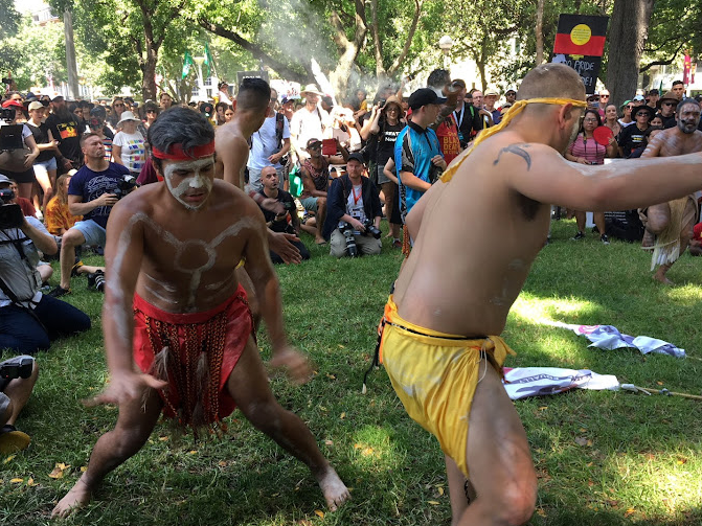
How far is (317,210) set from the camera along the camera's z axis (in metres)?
9.98

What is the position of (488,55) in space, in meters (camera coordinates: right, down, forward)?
(7.06, -10.66, 34.55)

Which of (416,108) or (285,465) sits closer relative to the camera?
(285,465)

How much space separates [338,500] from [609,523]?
50.5 inches

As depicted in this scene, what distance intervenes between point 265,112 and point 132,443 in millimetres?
2628

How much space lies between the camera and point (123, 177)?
7.49 meters

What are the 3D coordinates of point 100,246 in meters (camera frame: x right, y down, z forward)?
(-3.17, -0.21, 8.58)

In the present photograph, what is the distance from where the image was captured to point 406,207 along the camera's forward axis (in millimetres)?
6693

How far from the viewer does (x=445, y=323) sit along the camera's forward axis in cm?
233

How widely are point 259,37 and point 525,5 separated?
1341cm

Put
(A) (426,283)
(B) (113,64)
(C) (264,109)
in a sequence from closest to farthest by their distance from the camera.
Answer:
(A) (426,283) < (C) (264,109) < (B) (113,64)

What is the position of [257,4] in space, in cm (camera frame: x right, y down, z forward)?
(-295, -820, 2133)

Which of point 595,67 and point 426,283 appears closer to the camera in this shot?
point 426,283

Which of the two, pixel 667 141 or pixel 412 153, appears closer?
pixel 412 153

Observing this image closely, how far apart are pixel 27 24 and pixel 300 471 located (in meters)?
83.0

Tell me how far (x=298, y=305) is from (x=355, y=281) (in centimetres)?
102

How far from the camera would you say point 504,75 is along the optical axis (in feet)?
114

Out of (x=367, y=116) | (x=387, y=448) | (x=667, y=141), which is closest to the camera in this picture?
(x=387, y=448)

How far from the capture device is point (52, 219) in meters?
9.04

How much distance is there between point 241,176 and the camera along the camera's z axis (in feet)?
15.8

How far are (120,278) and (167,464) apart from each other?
1.50 meters

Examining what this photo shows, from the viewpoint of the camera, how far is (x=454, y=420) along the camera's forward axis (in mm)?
2272

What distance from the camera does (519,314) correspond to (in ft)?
20.2
